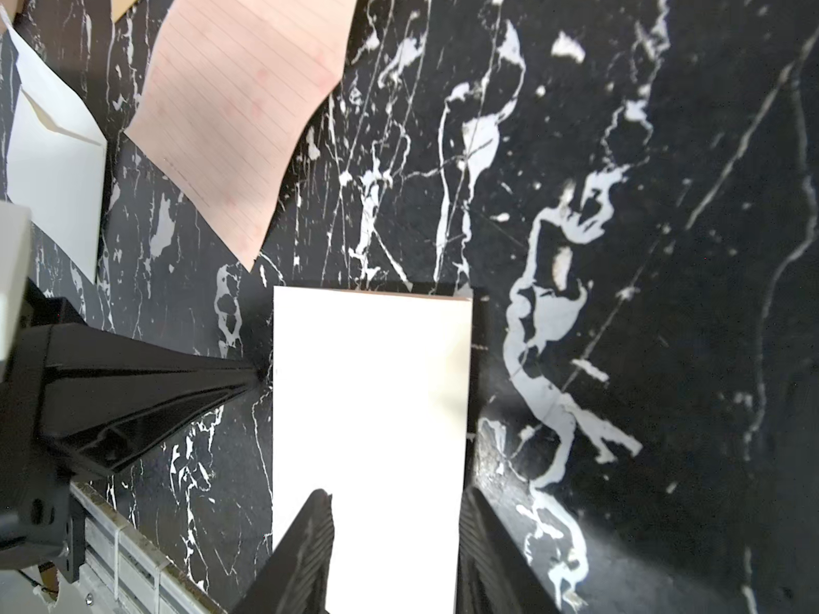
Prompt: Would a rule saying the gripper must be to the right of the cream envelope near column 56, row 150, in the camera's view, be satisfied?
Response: yes

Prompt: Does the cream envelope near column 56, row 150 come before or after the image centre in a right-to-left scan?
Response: after

